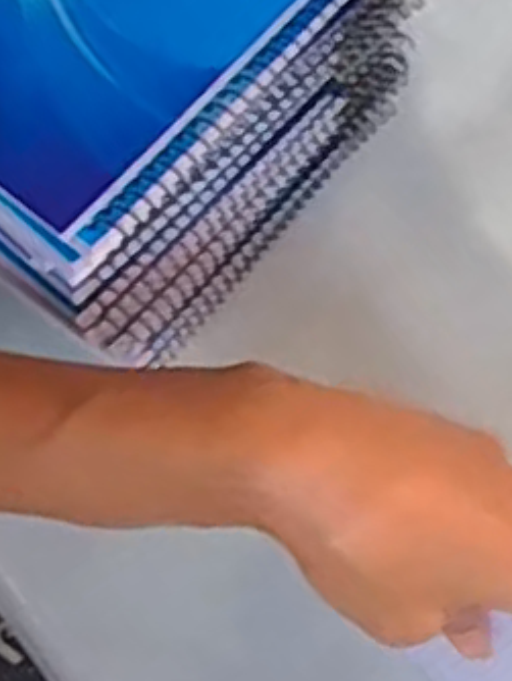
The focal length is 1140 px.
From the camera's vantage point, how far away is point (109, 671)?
0.410 m

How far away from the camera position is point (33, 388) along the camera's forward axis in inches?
12.39

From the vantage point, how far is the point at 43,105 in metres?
0.341

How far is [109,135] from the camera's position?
0.337 m

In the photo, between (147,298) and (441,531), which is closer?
(441,531)

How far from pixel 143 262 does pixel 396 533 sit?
5.51 inches

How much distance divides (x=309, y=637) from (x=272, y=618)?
15mm

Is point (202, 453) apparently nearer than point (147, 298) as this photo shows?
Yes

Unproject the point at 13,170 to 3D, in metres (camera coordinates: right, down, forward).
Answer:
(-0.068, -0.047, 0.328)

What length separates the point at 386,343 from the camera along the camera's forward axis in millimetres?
478

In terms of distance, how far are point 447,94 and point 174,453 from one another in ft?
0.884

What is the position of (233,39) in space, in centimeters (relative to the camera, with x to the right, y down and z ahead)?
(-0.6, -8.7, 34.5)

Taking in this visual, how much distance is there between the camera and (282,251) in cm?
48.6

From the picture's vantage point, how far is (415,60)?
1.663 feet

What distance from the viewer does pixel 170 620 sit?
1.364 feet

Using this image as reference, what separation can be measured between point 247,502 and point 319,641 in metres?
0.128

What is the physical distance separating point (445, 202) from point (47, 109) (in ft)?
0.695

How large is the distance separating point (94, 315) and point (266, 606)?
0.125 metres

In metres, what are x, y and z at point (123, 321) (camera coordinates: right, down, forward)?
(-0.046, -0.006, 0.403)

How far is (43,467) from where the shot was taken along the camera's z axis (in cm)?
30.9
